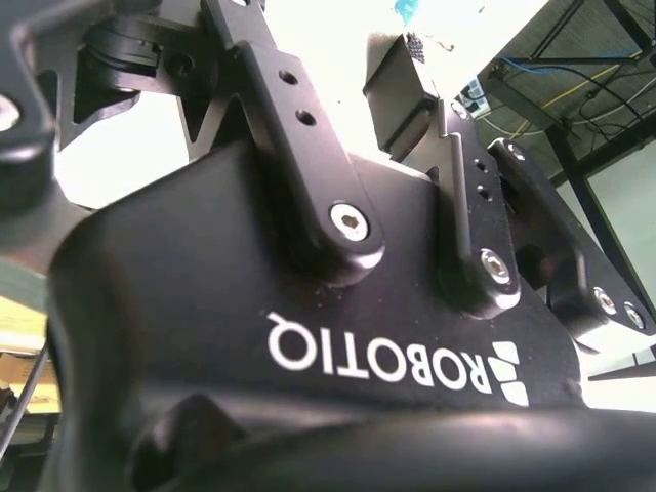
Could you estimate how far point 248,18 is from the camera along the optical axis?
0.374 ft

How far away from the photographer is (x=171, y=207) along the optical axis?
72 mm

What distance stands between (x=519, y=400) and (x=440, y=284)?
0.094ft

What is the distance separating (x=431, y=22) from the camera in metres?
0.346

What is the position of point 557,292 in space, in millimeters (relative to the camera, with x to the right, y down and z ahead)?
(68, 14, 118)

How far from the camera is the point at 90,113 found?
118mm

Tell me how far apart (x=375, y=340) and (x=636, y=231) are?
1.828 meters

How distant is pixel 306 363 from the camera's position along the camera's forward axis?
0.219ft

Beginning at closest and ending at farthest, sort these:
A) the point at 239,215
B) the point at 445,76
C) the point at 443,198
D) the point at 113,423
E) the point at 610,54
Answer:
the point at 113,423 → the point at 239,215 → the point at 443,198 → the point at 445,76 → the point at 610,54

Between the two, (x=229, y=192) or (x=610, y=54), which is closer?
(x=229, y=192)

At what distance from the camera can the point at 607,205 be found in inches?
62.77

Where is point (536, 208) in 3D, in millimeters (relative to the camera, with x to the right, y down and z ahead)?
(69, -12, 132)

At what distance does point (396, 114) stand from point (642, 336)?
0.345 ft

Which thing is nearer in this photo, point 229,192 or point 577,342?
point 229,192

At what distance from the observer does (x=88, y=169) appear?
494 mm

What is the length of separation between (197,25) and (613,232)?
1.837 metres

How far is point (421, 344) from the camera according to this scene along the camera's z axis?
0.262ft

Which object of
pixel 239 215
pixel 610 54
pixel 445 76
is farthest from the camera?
pixel 610 54

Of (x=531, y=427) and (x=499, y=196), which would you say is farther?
(x=499, y=196)

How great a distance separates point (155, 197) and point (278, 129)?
0.029 metres

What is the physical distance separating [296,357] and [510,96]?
169.1cm

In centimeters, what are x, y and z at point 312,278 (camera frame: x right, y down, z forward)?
(-0.3, 0.6, 7.7)

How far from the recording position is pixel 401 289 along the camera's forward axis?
0.281ft
